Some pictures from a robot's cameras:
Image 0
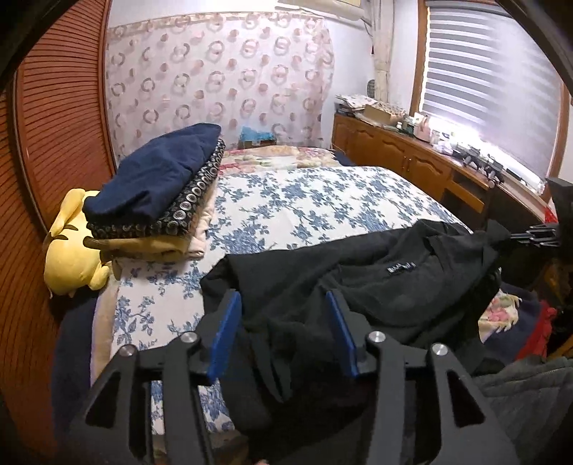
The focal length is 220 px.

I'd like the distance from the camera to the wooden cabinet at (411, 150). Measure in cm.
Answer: 137.6 cm.
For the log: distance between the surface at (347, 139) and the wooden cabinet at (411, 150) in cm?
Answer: 88.4 cm.
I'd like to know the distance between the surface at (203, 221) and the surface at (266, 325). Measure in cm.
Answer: 19.7 cm.
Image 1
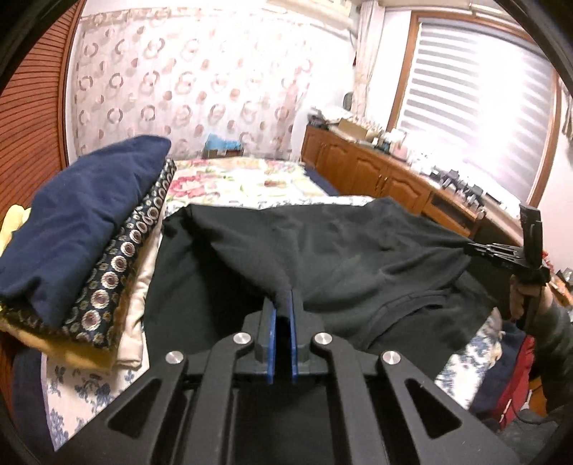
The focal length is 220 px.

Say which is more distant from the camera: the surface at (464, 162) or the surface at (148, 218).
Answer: The surface at (464, 162).
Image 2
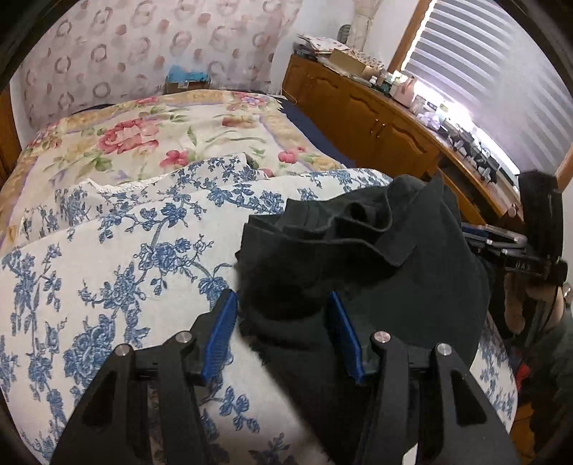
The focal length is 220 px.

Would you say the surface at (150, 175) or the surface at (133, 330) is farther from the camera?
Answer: The surface at (150, 175).
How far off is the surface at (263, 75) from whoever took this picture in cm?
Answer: 151.2 cm.
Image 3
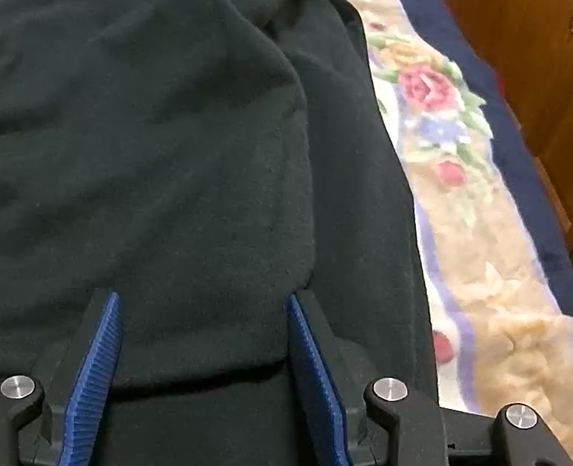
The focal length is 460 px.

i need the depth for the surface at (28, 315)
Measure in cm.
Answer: 11.3 cm.
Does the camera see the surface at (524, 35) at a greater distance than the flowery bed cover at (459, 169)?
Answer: Yes.
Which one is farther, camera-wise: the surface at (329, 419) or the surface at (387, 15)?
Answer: The surface at (387, 15).
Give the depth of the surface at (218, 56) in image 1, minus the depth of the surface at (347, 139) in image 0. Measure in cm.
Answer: -75.5 cm.
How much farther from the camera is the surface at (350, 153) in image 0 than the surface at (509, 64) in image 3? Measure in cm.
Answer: 77.6 cm.
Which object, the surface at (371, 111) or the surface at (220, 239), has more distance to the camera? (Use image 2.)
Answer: The surface at (371, 111).
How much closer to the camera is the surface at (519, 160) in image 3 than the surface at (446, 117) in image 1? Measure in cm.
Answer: 60.4 cm.
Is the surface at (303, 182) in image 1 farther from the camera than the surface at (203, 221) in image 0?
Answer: Yes.
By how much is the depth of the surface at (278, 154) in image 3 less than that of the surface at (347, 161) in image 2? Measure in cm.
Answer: 71.2 cm.
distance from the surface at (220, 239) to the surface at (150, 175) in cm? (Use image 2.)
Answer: 51.9 cm.
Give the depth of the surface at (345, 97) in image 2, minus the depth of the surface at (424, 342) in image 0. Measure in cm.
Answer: 105.4 cm.
